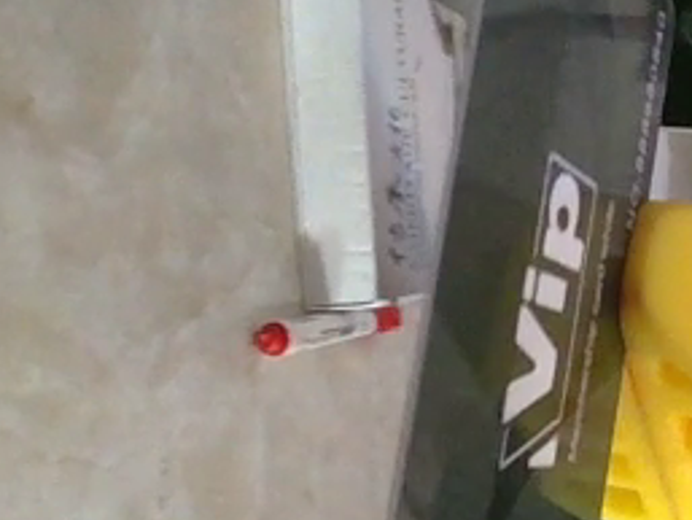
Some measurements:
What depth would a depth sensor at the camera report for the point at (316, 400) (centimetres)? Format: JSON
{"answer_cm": 53.3}
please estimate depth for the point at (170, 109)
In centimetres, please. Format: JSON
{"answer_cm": 43.3}
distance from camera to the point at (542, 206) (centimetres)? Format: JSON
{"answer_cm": 10.1}
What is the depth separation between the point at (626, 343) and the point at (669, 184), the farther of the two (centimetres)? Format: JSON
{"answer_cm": 8.7}
